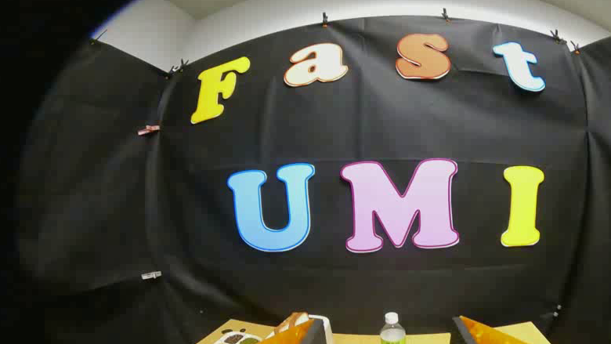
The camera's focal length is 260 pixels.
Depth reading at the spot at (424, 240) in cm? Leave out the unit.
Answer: 67
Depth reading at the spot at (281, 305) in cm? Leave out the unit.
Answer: 80
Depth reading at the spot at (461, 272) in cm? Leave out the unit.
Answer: 62
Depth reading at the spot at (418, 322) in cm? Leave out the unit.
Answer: 64
